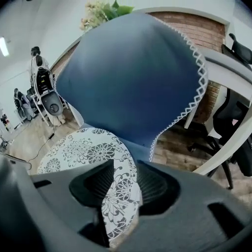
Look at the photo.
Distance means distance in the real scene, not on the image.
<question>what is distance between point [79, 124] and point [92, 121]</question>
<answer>I get 19.0 inches.</answer>
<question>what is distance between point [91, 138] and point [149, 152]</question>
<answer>I get 8.9 inches.</answer>
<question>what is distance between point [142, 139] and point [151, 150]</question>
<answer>I get 2.5 inches.</answer>
